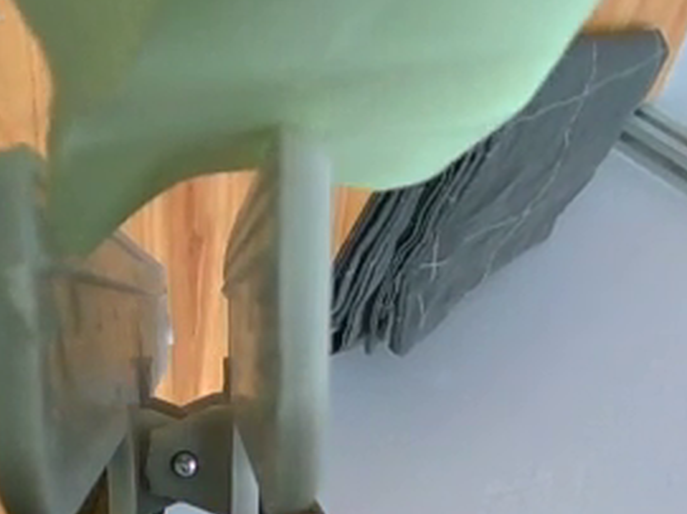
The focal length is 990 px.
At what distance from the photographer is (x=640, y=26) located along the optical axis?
0.65m

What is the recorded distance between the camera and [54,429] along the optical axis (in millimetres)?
82

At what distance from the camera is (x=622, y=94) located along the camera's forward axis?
634 millimetres

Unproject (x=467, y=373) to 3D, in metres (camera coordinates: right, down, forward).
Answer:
(0.078, 0.075, 0.640)

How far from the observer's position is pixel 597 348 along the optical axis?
0.67 meters

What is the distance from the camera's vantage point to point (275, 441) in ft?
0.26

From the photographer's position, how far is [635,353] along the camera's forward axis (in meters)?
0.67

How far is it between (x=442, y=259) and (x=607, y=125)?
158 mm

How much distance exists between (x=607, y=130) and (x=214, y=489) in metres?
0.57

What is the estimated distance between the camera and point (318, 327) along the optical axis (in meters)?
0.08

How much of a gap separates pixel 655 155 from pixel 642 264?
4.33 inches

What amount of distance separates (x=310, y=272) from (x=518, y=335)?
23.69 inches

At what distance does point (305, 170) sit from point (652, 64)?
610 mm

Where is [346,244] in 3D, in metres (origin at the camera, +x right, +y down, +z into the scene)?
(0.000, -0.006, 0.522)

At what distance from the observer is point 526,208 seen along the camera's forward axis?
628 mm

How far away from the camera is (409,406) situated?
2.017 feet

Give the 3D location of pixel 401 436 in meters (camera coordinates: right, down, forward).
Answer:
(0.035, 0.110, 0.599)
